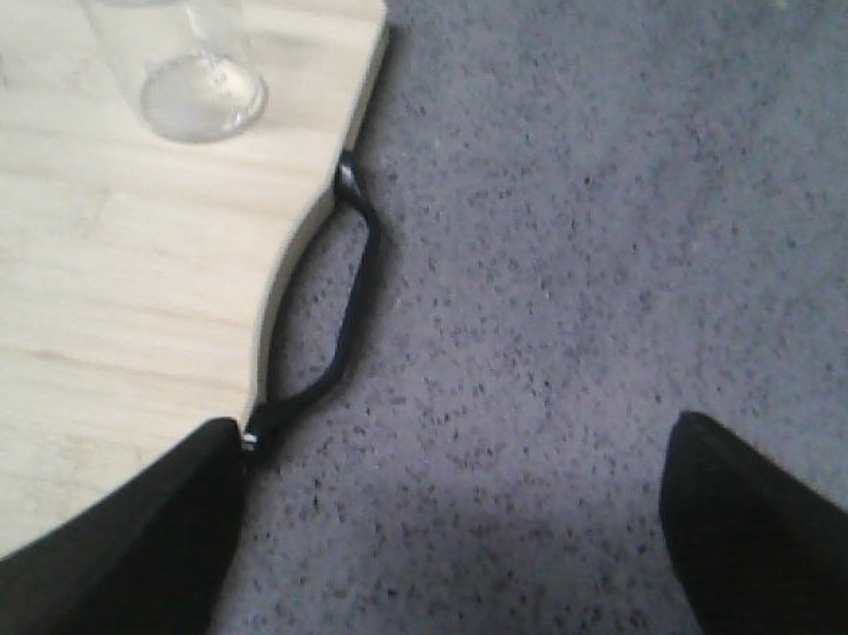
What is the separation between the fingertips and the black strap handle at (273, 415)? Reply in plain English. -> The black strap handle at (273, 415) lies roughly 96 millimeters from the fingertips.
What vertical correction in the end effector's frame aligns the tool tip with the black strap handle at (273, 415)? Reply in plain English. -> In gripper coordinates, the vertical correction needed to align with the black strap handle at (273, 415) is 35 millimeters down.
